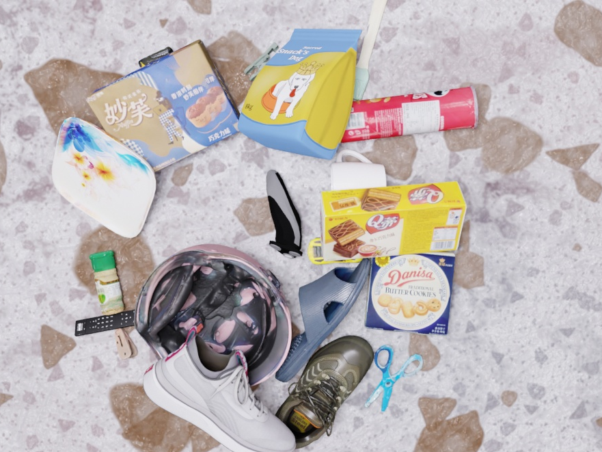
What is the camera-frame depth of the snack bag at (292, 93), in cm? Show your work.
Opposite edges: (300, 28), (300, 155)
True span parallel to the image plane: about 20.4 cm
Span in pixels = 155 - 28 = 127 px
Focal length: about 630 px
Depth = focal length * true span / span in pixels = 630 * 20.4 / 127 = 101.2 cm
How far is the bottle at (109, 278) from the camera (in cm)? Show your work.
Opposite edges: (101, 251), (113, 314)
True span parallel to the image plane: about 11.2 cm
Span in pixels = sqrt((113 - 101)^2 + (314 - 251)^2) = 64 px
Depth = focal length * true span / span in pixels = 630 * 11.2 / 64 = 110.2 cm
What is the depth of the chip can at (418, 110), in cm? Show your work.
Opposite edges: (347, 122), (478, 107)
True span parallel to the image plane: about 22.1 cm
Span in pixels = sqrt((478 - 347)^2 + (122 - 107)^2) = 132 px
Depth = focal length * true span / span in pixels = 630 * 22.1 / 132 = 105.5 cm
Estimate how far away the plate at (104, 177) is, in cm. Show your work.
Opposite edges: (55, 146), (150, 209)
True span parallel to the image plane: about 19.2 cm
Span in pixels = sqrt((150 - 55)^2 + (209 - 146)^2) = 114 px
Depth = focal length * true span / span in pixels = 630 * 19.2 / 114 = 106.1 cm
